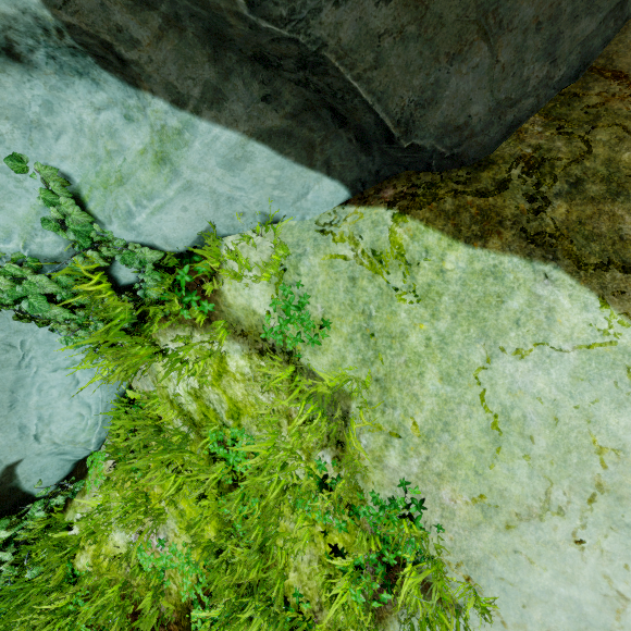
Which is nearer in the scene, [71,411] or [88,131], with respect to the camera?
[88,131]

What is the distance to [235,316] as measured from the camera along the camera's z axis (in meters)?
3.19

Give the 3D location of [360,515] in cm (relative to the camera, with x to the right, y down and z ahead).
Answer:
(37, 162, 288)

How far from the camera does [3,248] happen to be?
2678 mm

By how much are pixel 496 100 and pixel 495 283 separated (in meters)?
1.27

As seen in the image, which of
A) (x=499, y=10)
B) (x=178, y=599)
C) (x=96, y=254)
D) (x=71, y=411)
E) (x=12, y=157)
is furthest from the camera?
(x=71, y=411)

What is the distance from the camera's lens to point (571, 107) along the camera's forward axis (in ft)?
8.69

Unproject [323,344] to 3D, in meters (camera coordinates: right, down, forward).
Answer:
(0.08, 0.24, 3.02)

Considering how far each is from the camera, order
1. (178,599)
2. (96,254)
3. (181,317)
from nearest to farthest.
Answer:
(96,254), (181,317), (178,599)

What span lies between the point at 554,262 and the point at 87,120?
349 cm

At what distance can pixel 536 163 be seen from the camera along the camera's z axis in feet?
8.34

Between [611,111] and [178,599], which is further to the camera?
[178,599]

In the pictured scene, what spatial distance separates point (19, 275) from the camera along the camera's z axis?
2.78m

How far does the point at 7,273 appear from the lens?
107 inches

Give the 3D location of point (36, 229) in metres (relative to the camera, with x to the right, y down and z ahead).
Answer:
(-2.13, -0.67, 2.70)

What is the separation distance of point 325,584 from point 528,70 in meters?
4.25

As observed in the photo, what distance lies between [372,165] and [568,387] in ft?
7.24

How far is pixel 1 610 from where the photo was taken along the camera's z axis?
14.3ft

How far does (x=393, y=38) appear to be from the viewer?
183 centimetres

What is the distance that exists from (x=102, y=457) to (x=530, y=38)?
589cm

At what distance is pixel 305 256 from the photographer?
293 cm

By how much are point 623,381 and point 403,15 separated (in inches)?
105

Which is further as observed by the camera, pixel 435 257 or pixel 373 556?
pixel 373 556
